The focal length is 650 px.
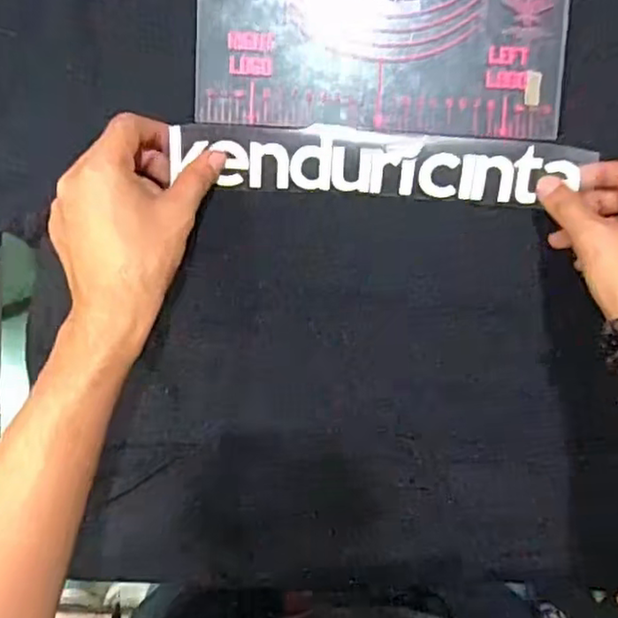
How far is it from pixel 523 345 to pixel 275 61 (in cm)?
27.5

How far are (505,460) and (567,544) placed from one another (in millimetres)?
73

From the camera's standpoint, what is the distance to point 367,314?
1.648 ft

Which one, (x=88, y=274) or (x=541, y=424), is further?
(x=541, y=424)

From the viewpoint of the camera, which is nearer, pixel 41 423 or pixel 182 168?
pixel 41 423

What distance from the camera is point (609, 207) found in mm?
448

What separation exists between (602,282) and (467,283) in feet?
0.36

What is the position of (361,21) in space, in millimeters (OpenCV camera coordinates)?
(37, -202, 451)

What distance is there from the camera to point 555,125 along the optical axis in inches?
18.25

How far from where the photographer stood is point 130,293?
0.38 meters

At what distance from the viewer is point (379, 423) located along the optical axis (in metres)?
0.51

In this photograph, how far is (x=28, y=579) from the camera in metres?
0.35

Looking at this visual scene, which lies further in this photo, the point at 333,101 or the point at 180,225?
the point at 333,101

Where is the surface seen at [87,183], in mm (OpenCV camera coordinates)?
(-131, -75, 386)

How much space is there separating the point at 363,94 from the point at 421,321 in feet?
0.57

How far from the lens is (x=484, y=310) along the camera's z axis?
490 millimetres

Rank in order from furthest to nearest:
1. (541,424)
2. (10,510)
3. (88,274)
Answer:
(541,424) > (88,274) > (10,510)

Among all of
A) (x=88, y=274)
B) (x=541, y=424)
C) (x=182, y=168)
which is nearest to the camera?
(x=88, y=274)

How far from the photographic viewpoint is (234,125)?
17.74 inches

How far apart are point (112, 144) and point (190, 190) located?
0.06 meters

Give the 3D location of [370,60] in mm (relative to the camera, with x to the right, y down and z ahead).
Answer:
(43, -175, 454)

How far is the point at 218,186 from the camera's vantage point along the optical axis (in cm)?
46.8

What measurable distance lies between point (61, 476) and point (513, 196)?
34.7cm
